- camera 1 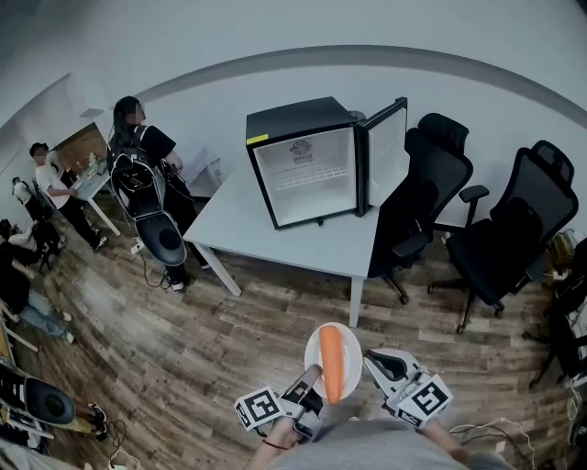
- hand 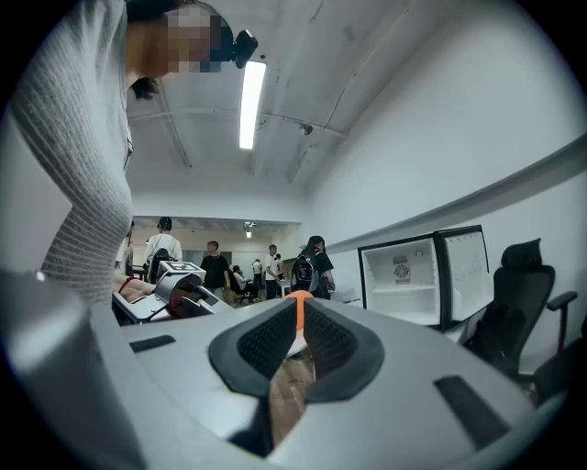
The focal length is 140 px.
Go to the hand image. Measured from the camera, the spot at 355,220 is 1.81 metres away.
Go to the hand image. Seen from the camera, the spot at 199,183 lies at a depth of 2.57 metres.
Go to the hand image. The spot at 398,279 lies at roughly 0.73 metres from the camera.
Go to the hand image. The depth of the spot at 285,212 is 3.10 metres.
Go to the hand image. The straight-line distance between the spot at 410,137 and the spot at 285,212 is 2.58 metres.
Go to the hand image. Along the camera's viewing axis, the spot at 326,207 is 2.52 metres out.
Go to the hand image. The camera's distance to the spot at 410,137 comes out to 0.96 metres.
